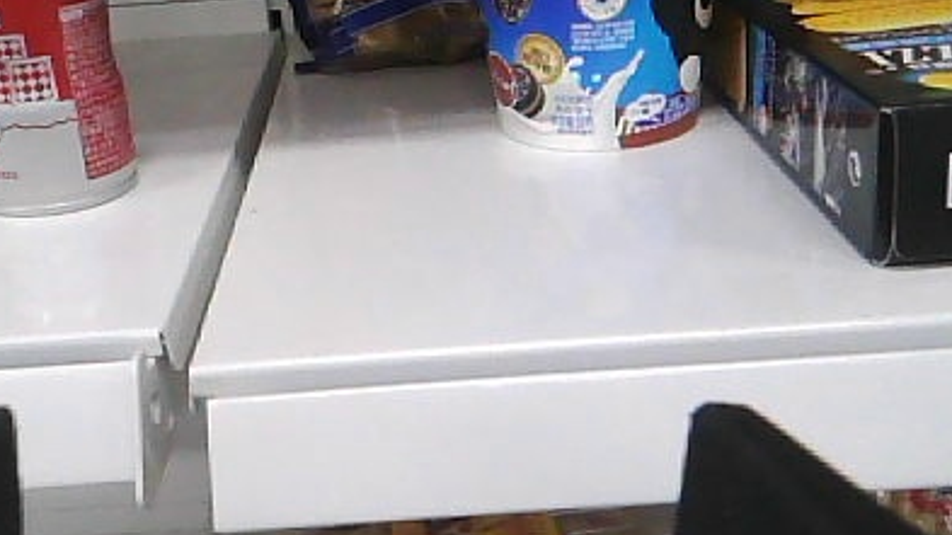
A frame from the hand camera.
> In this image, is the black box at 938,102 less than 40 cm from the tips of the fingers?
Yep.
